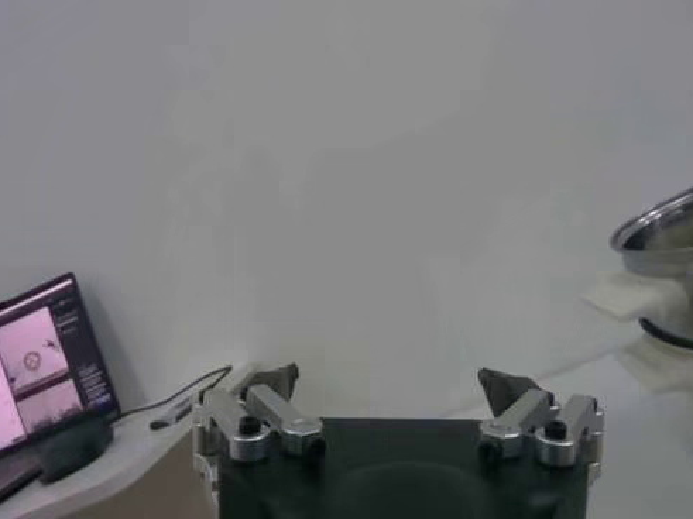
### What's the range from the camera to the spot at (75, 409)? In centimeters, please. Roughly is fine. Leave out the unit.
82

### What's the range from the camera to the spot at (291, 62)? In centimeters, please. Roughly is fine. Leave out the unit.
71

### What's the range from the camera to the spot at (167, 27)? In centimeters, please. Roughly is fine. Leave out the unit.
74

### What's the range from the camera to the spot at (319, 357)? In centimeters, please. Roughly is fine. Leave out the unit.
76

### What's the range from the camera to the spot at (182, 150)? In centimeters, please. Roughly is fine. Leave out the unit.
76

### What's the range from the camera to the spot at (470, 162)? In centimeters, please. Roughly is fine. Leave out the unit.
68

